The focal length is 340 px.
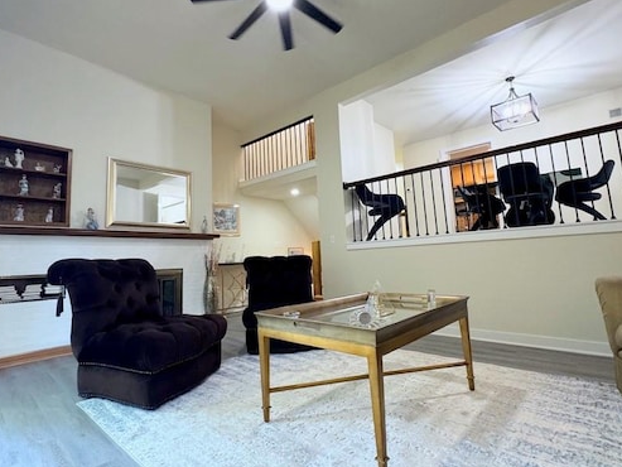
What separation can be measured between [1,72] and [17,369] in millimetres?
3074

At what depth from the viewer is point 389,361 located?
293 centimetres

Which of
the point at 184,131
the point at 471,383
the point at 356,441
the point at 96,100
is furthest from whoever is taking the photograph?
the point at 184,131

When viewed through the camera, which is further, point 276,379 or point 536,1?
point 536,1

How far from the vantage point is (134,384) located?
2.04 metres

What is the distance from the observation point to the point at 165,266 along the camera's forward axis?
15.2 ft

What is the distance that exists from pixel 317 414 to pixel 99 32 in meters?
4.42

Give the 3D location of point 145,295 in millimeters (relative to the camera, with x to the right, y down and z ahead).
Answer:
(-1381, 512, 2751)

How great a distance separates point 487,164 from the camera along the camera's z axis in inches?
276

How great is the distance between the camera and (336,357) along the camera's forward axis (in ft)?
9.77

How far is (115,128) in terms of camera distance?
4292 millimetres

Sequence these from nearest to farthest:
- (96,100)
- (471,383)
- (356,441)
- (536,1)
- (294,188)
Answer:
(356,441) < (471,383) < (536,1) < (96,100) < (294,188)

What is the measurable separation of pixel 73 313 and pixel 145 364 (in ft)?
2.41

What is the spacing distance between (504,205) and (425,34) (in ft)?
7.17

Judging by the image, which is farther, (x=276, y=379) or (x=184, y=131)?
(x=184, y=131)

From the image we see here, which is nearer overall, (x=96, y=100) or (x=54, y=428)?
(x=54, y=428)

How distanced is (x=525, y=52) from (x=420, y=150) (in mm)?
3003

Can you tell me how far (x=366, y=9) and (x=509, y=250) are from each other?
2903mm

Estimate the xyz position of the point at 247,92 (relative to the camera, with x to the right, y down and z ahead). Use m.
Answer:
(-1.01, -2.22, 5.17)

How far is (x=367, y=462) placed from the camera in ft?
4.89

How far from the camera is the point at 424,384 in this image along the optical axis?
92.4 inches

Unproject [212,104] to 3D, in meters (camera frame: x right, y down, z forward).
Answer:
(-1.65, -2.16, 5.45)

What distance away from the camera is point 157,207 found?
15.4 ft
